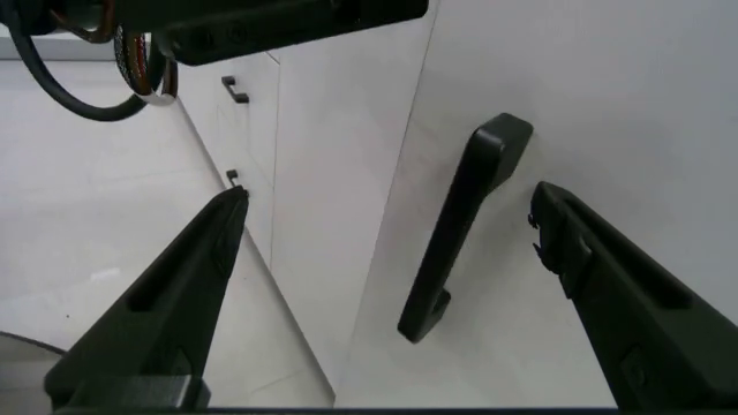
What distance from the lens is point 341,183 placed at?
46.1cm

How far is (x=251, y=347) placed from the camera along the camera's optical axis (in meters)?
0.748

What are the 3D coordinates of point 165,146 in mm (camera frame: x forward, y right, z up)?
(1227, -655, 198)

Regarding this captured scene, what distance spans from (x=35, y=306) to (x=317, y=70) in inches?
30.99

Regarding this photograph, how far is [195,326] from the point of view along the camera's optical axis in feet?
0.277

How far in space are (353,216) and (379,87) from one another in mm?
162

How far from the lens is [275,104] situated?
1.938 feet

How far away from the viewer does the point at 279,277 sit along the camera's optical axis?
0.778m

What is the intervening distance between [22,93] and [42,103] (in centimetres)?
12.8

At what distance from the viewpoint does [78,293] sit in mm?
796

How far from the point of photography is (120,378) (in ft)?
0.199

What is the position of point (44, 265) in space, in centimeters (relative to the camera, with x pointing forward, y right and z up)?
(84.4, -72.5, -13.1)

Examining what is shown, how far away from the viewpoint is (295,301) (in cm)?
72.1

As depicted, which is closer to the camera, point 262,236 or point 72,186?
point 262,236

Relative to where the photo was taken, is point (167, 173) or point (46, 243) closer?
point (46, 243)

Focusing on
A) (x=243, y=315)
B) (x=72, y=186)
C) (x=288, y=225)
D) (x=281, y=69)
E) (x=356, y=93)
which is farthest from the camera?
(x=72, y=186)

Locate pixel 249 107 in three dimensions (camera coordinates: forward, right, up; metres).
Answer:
(0.701, -0.217, 0.186)

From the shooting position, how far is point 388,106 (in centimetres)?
35.0

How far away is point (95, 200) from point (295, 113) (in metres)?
0.812

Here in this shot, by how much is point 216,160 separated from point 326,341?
0.657 m

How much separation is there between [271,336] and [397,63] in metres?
0.632

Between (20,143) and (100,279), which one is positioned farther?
(20,143)

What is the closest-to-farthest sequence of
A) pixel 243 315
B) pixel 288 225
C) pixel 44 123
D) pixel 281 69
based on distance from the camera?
pixel 281 69, pixel 288 225, pixel 243 315, pixel 44 123
